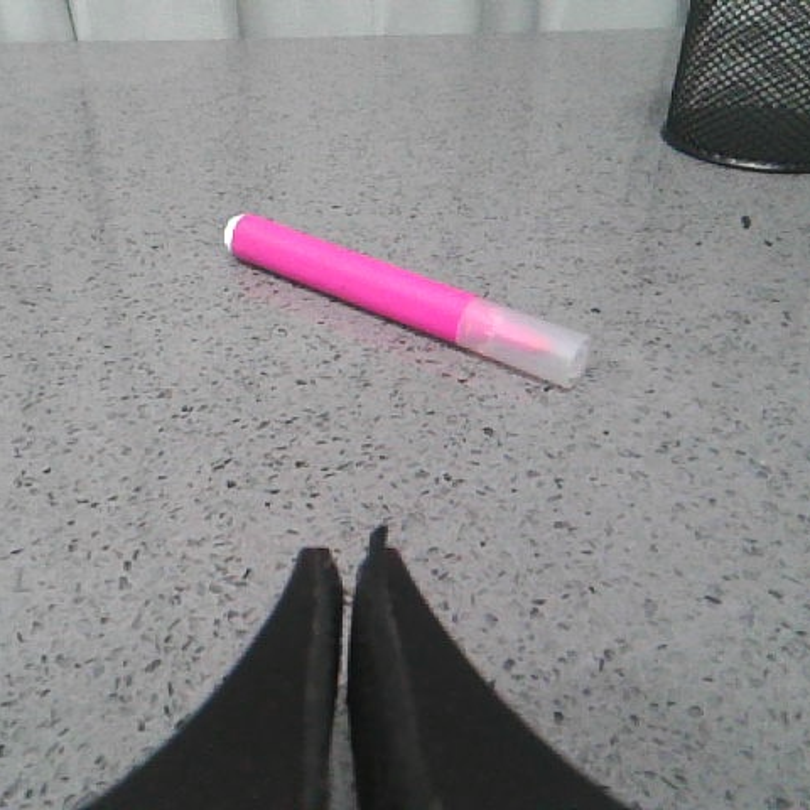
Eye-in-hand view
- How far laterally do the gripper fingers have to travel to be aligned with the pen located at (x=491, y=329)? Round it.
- 4 cm to the right
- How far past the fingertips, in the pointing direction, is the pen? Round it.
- 13 cm
